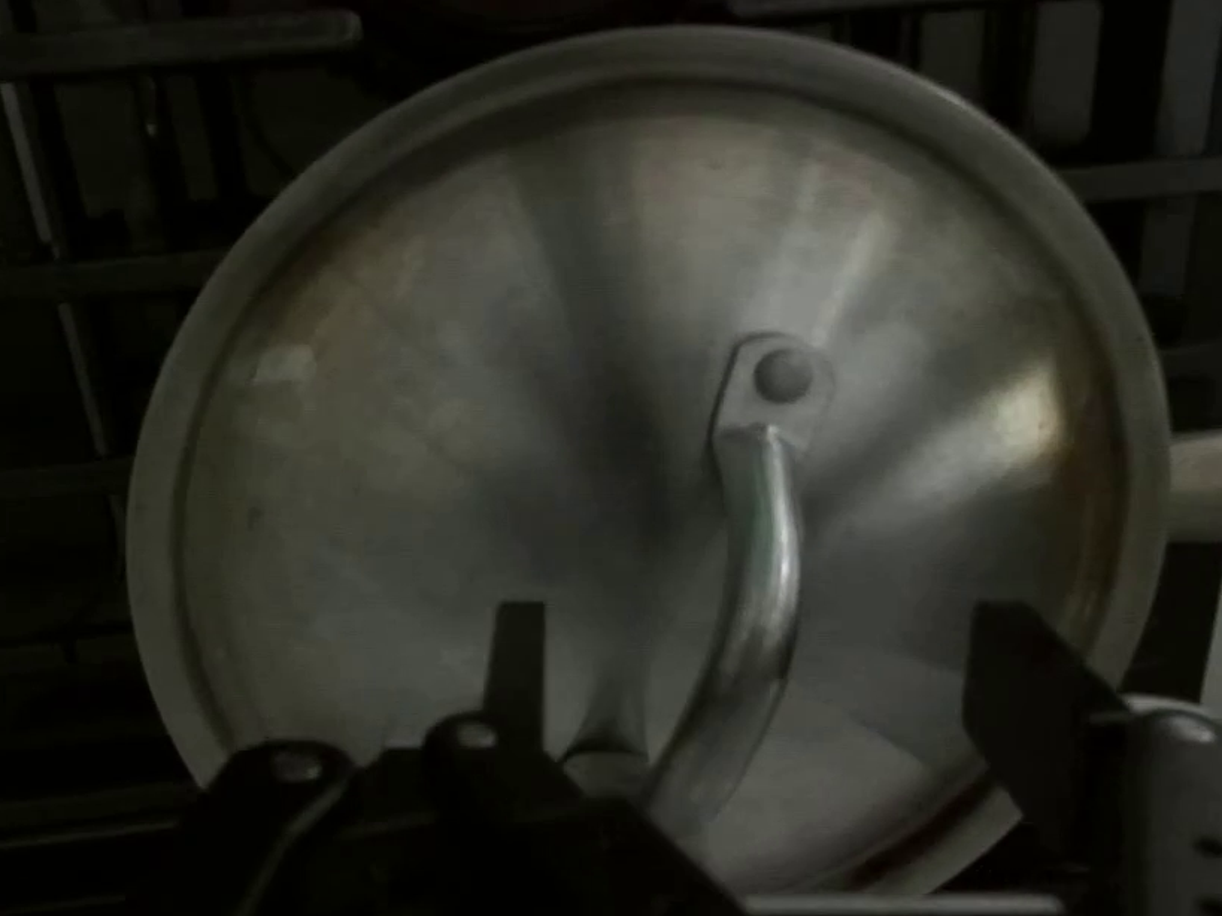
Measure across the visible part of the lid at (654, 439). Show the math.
Actual size ≈ 17.5 cm
Edges: (176, 343), (1161, 541)
Size in pixels = √((1161 − 176)² + (541 − 343)²) = 1005 px
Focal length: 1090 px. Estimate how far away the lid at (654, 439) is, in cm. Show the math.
Depth = focal length × actual size ÷ size in pixels = 1090 × 17.5 ÷ 1005 = 19.0 cm
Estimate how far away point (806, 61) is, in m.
0.165
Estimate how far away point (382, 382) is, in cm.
18.9
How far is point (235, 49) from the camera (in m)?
0.254
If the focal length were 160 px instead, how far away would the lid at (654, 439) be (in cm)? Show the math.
Depth = focal length × actual size ÷ size in pixels = 160 × 17.5 ÷ 1005 = 2.8 cm
